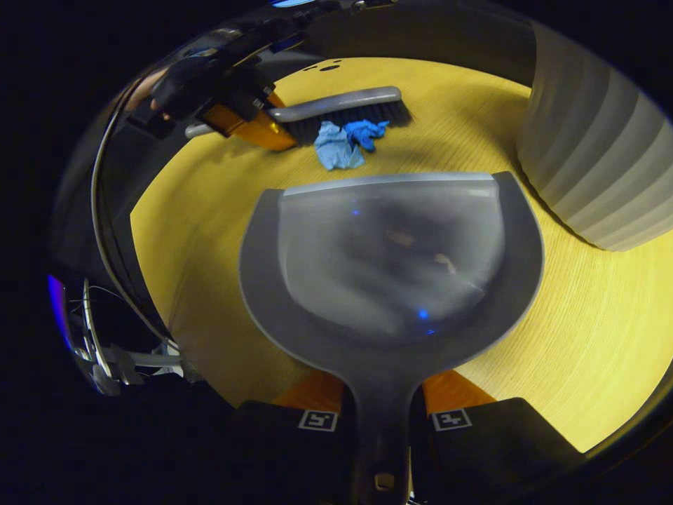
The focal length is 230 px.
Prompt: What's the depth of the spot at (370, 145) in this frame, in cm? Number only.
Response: 20.1

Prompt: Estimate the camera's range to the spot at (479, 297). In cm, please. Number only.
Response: 12.5

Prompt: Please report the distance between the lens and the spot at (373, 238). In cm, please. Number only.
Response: 16.0

